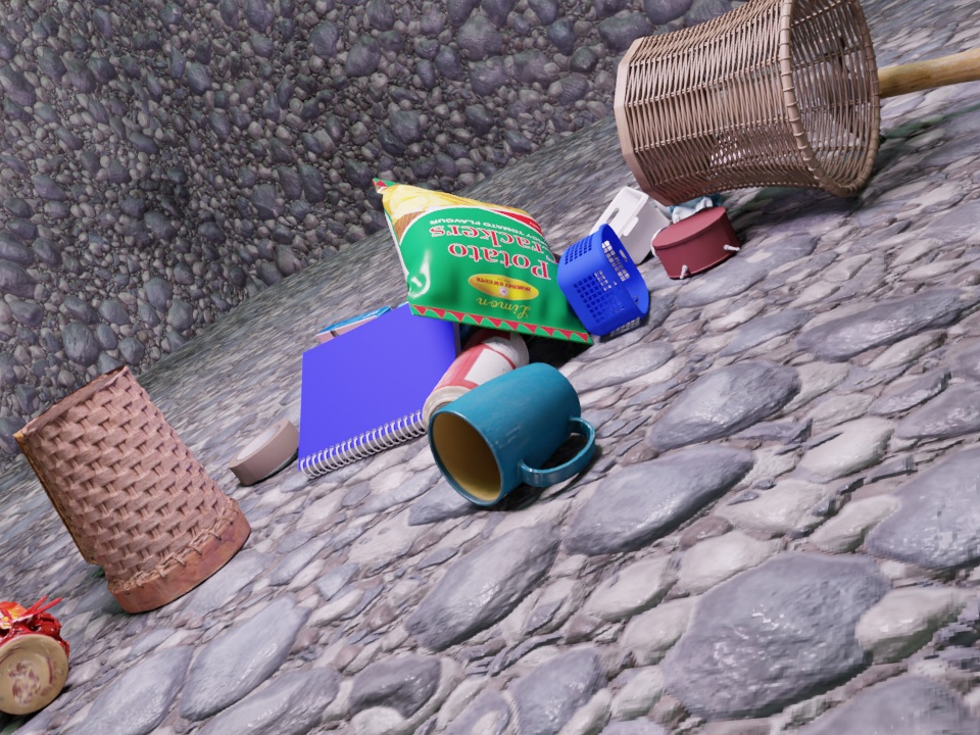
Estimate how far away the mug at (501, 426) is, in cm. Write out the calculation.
Opposite edges: (438, 468), (579, 399)
Actual size ≈ 12.1 cm
Size in the image = √((579 − 438)² + (468 − 399)²) = 157 px
Focal length ≈ 940 px
Distance = focal length × actual size / size in the image = 940 × 12.1 / 157 = 72.4 cm
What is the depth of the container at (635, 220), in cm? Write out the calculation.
Opposite edges: (657, 202), (625, 248)
Actual size ≈ 6.9 cm
Size in the image = √((657 − 625)² + (248 − 202)²) = 56 px
Distance = focal length × actual size / size in the image = 940 × 6.9 / 56 = 115.8 cm
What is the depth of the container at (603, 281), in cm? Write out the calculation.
Opposite edges: (577, 241), (631, 329)
Actual size ≈ 10.6 cm
Size in the image = √((631 − 577)² + (329 − 241)²) = 103 px
Distance = focal length × actual size / size in the image = 940 × 10.6 / 103 = 96.7 cm
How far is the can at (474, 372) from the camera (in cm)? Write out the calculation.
Opposite edges: (421, 411), (527, 347)
Actual size ≈ 11.8 cm
Size in the image = √((527 − 421)² + (411 − 347)²) = 124 px
Distance = focal length × actual size / size in the image = 940 × 11.8 / 124 = 89.5 cm
